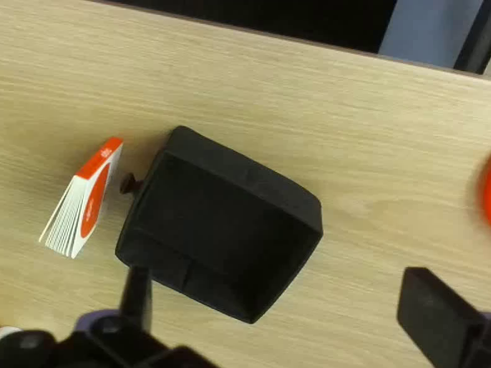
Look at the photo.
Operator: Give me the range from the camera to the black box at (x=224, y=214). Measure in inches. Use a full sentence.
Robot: The black box at (x=224, y=214) is at a depth of 19.1 in.
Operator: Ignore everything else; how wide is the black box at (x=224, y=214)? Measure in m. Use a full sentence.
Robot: The width across the black box at (x=224, y=214) works out to 0.193 m.
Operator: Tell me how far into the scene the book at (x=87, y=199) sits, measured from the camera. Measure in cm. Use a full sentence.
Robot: Looking through the camera, the book at (x=87, y=199) is about 42.4 cm away.
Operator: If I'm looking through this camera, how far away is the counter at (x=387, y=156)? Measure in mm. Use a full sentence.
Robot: The distance between the lens and the counter at (x=387, y=156) is 432 mm.
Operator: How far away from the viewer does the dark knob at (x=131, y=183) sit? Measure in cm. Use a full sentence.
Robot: The dark knob at (x=131, y=183) appears at a camera distance of 45.2 cm.
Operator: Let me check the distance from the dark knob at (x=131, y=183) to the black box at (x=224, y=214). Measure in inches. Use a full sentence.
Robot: As the crow flies, the dark knob at (x=131, y=183) to the black box at (x=224, y=214) is 4.1 in.
